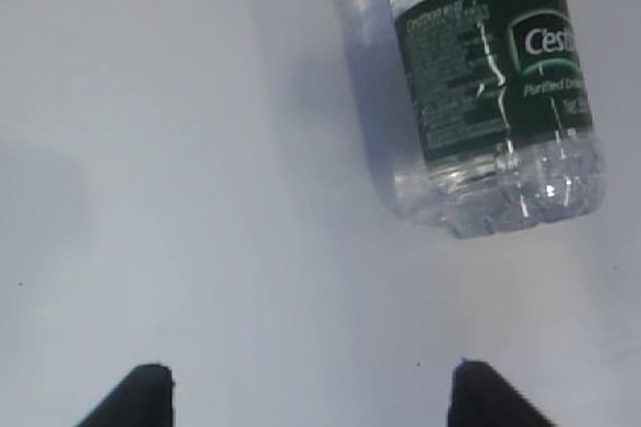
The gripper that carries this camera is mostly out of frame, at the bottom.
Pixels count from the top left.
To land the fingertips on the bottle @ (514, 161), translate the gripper 6.8 cm right, 0.3 cm up and 13.6 cm forward.
